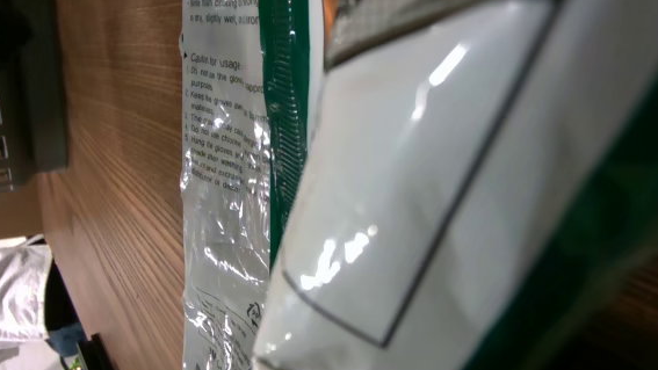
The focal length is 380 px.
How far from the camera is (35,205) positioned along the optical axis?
667 millimetres

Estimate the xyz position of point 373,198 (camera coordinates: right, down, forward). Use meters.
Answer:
(0.007, 0.002, 0.061)

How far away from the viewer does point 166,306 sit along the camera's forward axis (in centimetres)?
20.4

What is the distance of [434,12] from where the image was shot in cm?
5.3

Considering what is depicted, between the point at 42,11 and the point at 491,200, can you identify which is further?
the point at 42,11

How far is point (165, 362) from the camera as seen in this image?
22.1cm

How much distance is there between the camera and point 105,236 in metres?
0.290

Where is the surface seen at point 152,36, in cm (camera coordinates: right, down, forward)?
(-7.8, -6.5, 16.1)

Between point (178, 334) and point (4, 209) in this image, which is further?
point (4, 209)

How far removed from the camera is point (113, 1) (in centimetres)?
19.4

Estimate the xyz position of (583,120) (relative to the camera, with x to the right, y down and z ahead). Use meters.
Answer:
(0.034, -0.009, 0.051)

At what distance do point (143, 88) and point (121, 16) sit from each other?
4.4 cm

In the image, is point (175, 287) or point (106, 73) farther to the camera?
point (106, 73)

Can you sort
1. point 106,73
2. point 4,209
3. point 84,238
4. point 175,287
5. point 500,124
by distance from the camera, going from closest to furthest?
point 500,124, point 175,287, point 106,73, point 84,238, point 4,209

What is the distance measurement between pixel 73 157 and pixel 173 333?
0.230 metres

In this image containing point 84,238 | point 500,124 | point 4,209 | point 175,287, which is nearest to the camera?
point 500,124

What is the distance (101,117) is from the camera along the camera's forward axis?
0.244 m

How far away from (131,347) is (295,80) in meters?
0.286

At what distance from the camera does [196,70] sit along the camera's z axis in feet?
0.416

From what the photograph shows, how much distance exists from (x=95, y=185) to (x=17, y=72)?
12.7 centimetres

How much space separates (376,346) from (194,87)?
10.7 centimetres

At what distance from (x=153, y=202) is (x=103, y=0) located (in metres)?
0.120

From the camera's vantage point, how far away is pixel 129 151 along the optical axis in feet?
0.690
